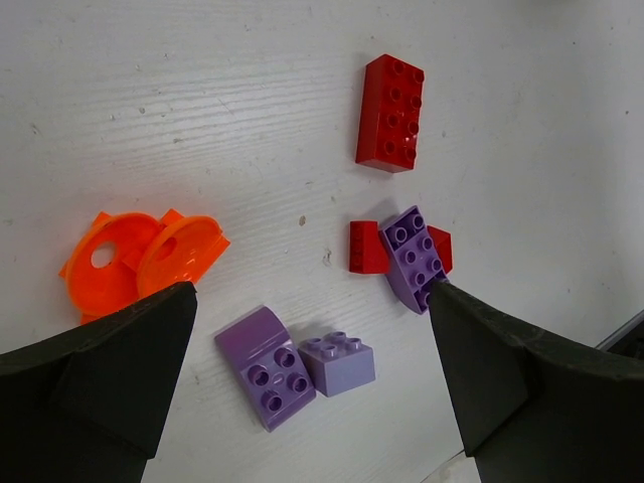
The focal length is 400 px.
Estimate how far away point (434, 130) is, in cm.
27.6
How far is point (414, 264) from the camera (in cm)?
24.6
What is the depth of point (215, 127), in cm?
20.2
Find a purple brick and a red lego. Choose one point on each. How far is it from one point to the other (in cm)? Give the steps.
Purple brick: pixel (258, 347), depth ≈ 20.0 cm
Red lego: pixel (392, 103), depth ≈ 23.1 cm
Gap across the image ≈ 15.4 cm
Depth gap = 23.1 − 20.0 = 3.1 cm
Total distance = √(gap across the image² + depth gap²) = √(15.4² + 3.1²) = 15.7 cm
